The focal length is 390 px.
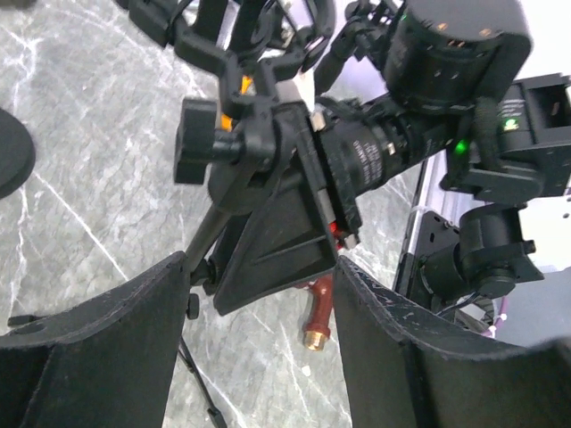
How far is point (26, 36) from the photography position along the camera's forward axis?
42.5cm

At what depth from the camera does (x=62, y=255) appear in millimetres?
345

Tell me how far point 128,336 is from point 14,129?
1.227 ft

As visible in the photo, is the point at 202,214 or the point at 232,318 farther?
the point at 202,214

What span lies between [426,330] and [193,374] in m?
0.316

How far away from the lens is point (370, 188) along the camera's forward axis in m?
0.257

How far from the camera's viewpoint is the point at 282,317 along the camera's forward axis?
0.406m

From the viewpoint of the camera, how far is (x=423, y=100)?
234mm

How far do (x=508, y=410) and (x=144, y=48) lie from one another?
540 mm

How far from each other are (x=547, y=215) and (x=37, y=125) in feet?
1.680

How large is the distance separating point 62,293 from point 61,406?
319mm

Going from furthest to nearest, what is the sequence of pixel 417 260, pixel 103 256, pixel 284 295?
pixel 417 260, pixel 284 295, pixel 103 256

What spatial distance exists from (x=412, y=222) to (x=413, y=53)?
35.9 centimetres

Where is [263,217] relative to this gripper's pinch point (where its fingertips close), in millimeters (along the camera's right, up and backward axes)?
(-3, 17, -77)

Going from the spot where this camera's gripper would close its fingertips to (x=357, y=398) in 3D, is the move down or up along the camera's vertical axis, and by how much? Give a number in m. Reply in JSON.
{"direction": "down", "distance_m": 0.032}

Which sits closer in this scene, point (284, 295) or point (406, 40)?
point (406, 40)

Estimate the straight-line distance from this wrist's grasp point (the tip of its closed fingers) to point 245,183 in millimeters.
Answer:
37

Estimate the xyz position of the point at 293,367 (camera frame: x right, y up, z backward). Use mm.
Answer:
(8, -156, -388)

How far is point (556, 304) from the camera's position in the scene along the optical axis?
585 millimetres

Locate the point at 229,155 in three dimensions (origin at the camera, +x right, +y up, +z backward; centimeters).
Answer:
(-1.7, 1.7, -11.5)

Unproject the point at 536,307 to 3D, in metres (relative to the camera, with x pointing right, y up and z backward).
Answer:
(0.368, -0.137, -0.567)

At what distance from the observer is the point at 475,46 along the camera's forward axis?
199mm

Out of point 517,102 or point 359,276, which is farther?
point 517,102

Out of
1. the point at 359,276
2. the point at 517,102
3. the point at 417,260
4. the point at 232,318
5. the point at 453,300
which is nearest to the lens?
the point at 359,276

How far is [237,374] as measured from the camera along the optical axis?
0.363 m

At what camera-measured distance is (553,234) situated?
1.176 feet

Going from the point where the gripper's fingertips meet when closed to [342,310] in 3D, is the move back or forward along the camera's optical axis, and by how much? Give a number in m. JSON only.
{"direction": "back", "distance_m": 0.021}
